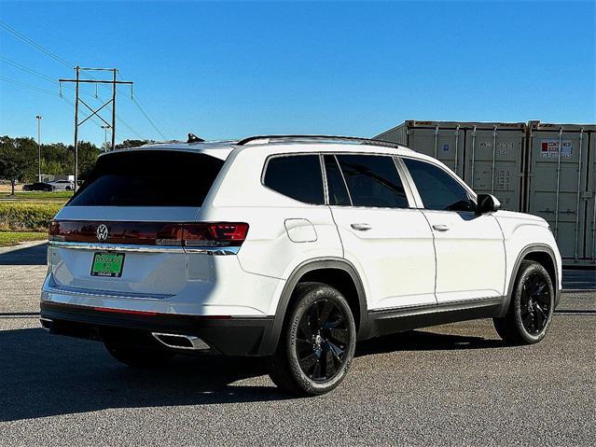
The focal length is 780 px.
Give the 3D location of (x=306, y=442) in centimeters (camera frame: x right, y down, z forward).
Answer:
(5, 132, 472)

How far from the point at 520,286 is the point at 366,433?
347cm

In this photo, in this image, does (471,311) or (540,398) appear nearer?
(540,398)

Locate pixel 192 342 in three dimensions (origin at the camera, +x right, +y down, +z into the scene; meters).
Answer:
(-0.70, 0.79, 5.21)

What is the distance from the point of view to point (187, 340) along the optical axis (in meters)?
5.21

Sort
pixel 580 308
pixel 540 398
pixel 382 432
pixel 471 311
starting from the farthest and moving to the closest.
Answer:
pixel 580 308
pixel 471 311
pixel 540 398
pixel 382 432

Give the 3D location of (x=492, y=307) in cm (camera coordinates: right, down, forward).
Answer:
(184, 80, 744)

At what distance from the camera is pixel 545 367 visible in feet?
22.7

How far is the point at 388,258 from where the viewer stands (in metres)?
6.29

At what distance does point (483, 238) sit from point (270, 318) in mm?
2740

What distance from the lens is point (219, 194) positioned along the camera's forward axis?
530cm

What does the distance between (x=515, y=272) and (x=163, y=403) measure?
150 inches

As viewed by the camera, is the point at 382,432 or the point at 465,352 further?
the point at 465,352

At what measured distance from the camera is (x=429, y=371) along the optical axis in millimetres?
6696

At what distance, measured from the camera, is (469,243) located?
714 cm

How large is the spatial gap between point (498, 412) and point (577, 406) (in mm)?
661

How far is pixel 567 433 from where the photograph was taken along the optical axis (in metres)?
4.95

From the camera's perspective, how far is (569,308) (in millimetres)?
10588

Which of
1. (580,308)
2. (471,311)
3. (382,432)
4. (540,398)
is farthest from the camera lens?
(580,308)

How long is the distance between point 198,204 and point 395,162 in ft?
7.18

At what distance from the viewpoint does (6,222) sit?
30837 mm

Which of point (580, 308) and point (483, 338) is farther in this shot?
point (580, 308)

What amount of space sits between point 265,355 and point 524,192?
1018cm
